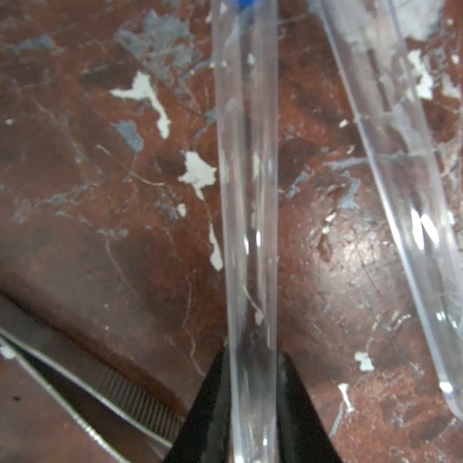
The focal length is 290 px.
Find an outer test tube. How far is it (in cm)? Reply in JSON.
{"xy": [367, 41], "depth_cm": 7.6}
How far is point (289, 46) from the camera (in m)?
0.075
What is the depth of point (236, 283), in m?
0.090
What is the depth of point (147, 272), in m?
0.088
